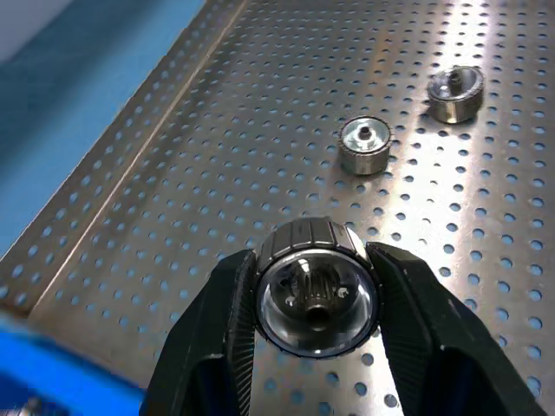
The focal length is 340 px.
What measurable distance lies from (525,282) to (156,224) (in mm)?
261

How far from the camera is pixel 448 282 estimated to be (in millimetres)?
208

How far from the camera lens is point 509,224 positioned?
0.217m

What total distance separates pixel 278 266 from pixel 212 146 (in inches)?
9.38

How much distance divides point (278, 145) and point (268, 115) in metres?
0.038

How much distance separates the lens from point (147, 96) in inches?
13.78

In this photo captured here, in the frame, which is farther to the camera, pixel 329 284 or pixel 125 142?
pixel 125 142

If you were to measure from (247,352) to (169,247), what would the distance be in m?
0.202

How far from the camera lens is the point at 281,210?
0.865ft

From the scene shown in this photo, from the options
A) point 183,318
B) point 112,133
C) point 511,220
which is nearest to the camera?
point 183,318

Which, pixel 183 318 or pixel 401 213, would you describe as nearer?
pixel 183 318

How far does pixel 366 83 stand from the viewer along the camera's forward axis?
31.1cm

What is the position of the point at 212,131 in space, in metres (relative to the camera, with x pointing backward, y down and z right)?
(-0.323, -0.075, -0.063)

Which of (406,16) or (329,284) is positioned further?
(406,16)

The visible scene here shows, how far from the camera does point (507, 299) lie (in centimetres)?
19.6

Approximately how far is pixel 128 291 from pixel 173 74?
0.771ft

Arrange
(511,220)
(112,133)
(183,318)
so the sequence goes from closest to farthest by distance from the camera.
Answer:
(183,318)
(511,220)
(112,133)

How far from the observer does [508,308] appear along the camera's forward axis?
0.638ft

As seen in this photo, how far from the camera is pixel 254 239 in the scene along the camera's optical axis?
256 mm

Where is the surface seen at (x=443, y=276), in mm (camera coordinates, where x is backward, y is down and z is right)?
(-212, 41, 102)

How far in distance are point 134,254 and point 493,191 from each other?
26.8 centimetres

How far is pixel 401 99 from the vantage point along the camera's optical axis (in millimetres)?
292

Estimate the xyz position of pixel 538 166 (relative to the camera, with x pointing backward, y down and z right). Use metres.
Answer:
(-0.234, -0.030, 0.179)
